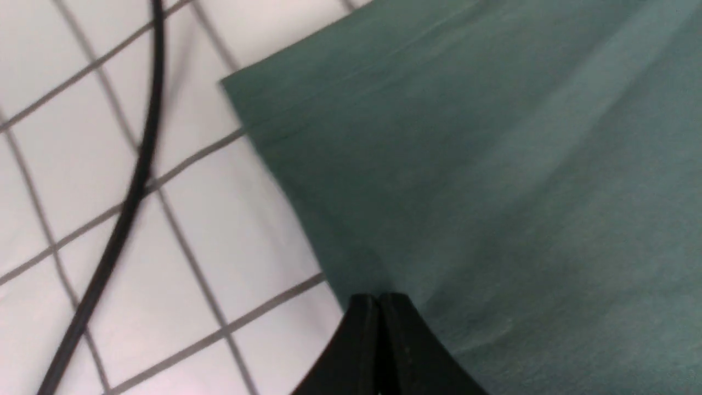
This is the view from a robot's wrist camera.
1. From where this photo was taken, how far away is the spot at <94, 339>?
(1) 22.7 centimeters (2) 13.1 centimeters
2
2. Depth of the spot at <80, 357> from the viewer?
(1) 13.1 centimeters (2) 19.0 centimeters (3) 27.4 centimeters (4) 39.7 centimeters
1
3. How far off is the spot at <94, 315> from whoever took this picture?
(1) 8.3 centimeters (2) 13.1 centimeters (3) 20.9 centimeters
2
